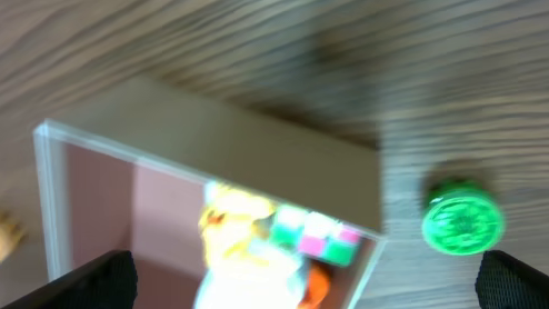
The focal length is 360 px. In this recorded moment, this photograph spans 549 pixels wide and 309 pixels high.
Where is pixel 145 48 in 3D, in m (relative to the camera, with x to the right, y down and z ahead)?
(-0.092, -0.076, 0.262)

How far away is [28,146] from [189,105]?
0.593ft

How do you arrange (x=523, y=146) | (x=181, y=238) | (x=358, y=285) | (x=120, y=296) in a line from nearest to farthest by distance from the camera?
(x=120, y=296) → (x=358, y=285) → (x=523, y=146) → (x=181, y=238)

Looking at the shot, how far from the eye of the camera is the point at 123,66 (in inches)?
10.76

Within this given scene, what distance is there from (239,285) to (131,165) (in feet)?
0.45

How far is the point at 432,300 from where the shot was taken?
1.009ft

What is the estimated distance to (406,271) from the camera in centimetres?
30.0

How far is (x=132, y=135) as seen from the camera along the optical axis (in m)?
0.20

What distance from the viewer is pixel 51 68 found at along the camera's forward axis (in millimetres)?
290

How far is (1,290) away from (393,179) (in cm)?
47.8

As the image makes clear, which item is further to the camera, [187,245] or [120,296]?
[187,245]

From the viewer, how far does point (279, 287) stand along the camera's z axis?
251mm

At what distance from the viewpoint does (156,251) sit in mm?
359

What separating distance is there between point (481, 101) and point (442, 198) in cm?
6.8

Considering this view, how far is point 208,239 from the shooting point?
257 millimetres

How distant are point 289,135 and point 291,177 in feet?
0.16

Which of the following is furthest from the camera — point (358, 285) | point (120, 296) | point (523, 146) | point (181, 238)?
point (181, 238)

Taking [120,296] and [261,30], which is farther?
[261,30]

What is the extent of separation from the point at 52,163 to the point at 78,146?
0.060 ft

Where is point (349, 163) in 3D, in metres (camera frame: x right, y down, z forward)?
(0.049, 0.006, 0.232)

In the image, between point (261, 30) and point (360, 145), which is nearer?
point (261, 30)

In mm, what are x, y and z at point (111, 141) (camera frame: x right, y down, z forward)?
(-85, -7, 196)

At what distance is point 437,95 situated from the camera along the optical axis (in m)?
0.23
